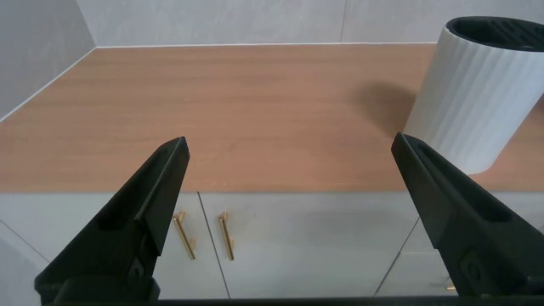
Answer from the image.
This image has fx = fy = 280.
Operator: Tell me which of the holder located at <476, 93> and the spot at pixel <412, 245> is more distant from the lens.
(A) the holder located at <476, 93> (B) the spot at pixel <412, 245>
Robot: (B) the spot at pixel <412, 245>
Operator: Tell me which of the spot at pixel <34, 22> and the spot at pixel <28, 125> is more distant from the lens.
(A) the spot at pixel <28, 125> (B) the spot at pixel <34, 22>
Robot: (B) the spot at pixel <34, 22>
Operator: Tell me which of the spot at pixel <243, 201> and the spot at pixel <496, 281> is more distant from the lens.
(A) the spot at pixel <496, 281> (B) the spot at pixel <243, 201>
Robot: (B) the spot at pixel <243, 201>
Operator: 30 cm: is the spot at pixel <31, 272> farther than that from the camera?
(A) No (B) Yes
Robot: (B) Yes
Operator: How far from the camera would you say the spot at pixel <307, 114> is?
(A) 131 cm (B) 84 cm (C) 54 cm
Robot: (C) 54 cm
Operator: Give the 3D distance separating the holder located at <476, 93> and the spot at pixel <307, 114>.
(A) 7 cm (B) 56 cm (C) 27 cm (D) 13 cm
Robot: (C) 27 cm
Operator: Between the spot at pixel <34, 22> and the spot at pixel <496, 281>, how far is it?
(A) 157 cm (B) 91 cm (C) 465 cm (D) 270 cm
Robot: (B) 91 cm
